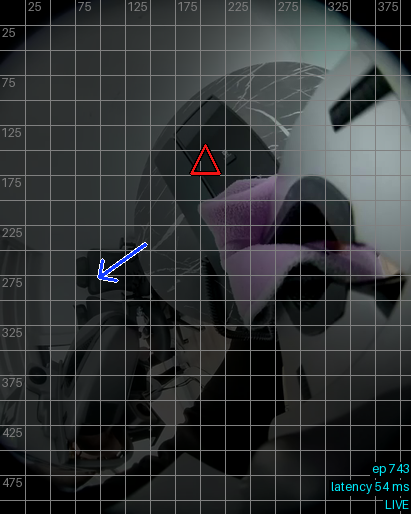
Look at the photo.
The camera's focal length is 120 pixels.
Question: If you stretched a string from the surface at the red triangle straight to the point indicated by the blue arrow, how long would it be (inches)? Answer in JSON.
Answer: {"result_in": 60.2}

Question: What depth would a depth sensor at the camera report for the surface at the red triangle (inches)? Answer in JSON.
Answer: {"result_in": 4.4}

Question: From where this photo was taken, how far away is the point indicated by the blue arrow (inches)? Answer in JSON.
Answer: {"result_in": 42.0}

